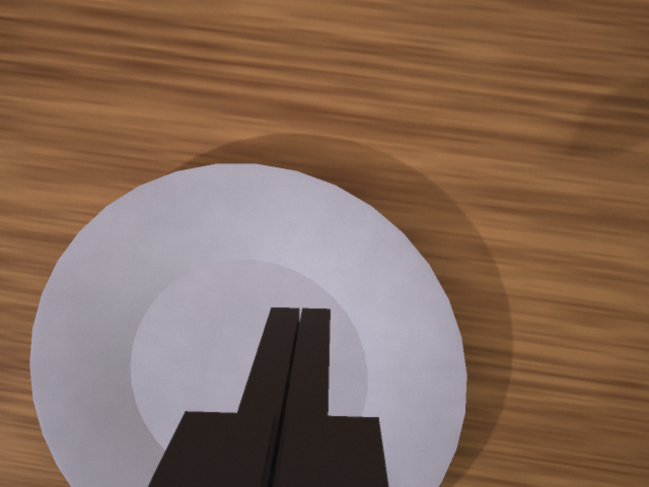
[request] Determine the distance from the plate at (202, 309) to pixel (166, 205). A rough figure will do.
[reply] 6 centimetres
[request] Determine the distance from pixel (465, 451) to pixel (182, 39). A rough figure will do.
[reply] 26 centimetres
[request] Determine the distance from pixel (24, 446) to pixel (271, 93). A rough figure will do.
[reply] 25 centimetres
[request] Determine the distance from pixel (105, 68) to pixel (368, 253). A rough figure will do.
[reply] 16 centimetres
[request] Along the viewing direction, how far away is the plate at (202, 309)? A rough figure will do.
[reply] 21 centimetres
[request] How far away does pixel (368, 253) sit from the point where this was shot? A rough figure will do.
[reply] 19 centimetres
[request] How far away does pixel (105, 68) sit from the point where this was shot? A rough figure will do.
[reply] 20 centimetres
